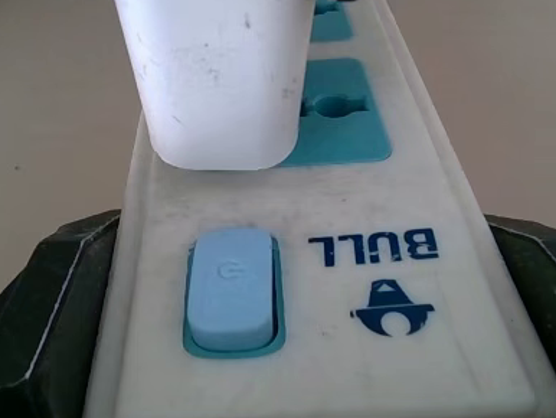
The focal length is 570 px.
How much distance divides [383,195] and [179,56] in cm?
3.9

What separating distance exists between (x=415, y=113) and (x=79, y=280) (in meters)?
0.07

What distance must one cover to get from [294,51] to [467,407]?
50mm

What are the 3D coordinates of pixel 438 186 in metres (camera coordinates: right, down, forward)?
(0.026, -0.004, 0.094)

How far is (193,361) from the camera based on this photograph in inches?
2.86

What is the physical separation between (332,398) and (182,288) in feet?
0.08

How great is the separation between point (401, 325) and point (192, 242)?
3.2cm

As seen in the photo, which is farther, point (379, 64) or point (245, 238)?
point (379, 64)

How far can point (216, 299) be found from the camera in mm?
76

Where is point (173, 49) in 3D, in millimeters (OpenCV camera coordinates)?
(-14, -21, 75)

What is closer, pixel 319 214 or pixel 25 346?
pixel 25 346

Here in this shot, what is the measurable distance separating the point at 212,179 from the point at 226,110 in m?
0.01

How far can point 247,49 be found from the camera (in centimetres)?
7.5

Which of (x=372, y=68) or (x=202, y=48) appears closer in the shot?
(x=202, y=48)

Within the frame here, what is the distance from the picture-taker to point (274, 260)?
3.27 inches

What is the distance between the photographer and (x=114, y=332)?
75mm

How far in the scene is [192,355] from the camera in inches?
2.88

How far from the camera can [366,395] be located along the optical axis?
0.07 meters

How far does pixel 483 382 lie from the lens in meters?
0.07

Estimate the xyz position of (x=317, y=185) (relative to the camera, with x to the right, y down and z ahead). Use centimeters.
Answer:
(0.6, -0.4, 9.4)

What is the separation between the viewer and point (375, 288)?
0.264 feet
